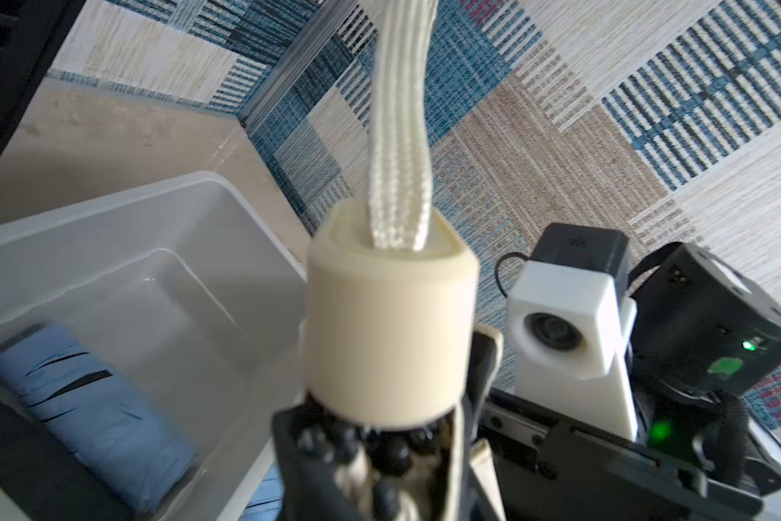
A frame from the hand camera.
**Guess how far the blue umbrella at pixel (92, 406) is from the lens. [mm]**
Approximately 313 mm.

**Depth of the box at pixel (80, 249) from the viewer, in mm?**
Somewhere near 319 mm.

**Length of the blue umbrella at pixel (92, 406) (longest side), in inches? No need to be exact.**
It's about 6 in long.

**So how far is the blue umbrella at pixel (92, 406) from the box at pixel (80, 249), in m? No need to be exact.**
It's about 0.11 m.

